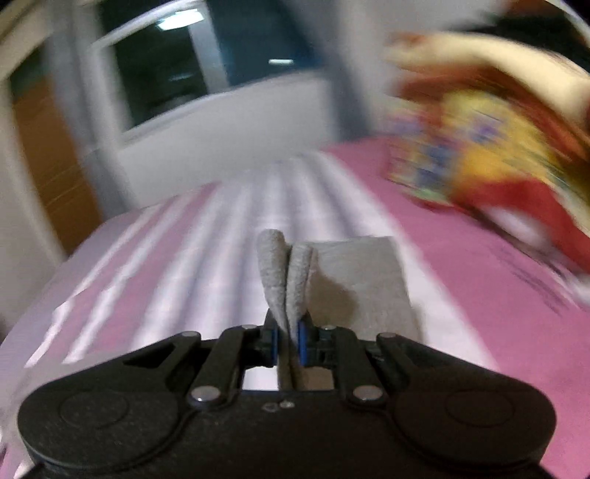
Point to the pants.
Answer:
(285, 272)

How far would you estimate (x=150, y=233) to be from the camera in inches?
31.47

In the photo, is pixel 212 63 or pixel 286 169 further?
pixel 212 63

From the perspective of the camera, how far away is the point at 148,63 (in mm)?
1401

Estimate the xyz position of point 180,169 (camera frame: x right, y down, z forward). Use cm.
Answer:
(-77.6, -58.2, 174.8)

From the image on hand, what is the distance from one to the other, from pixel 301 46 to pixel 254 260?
173.3 centimetres

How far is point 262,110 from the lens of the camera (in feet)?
5.392

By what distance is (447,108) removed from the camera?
1.409ft

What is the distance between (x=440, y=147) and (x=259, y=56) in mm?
1604

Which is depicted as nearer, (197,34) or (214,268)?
(214,268)

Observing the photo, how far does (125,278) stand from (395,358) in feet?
2.172

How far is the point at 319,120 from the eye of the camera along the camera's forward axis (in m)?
1.705

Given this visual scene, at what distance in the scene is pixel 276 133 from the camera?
1721 mm

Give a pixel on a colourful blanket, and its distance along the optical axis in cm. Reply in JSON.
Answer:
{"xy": [490, 162], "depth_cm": 32.9}

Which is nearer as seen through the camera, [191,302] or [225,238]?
[191,302]

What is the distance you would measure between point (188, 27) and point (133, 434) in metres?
2.160

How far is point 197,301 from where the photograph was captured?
0.427 metres

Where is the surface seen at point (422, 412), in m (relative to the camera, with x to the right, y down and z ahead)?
(0.028, 0.035, 0.047)

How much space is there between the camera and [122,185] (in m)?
1.721
